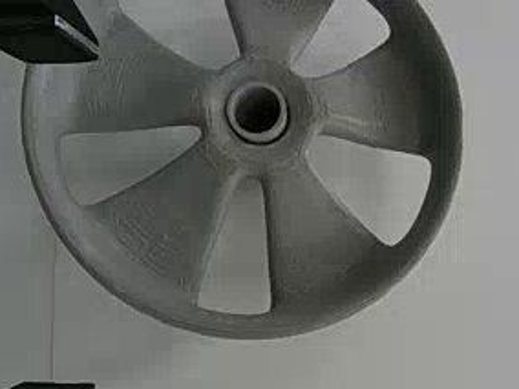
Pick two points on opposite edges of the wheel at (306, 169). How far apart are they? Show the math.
Real size ≈ 26.9 cm
Edges: (30, 169), (457, 169)
Size in the image = 457 - 30 = 427 px
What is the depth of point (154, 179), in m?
0.257
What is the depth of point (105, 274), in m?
0.229
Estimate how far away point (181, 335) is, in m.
0.346
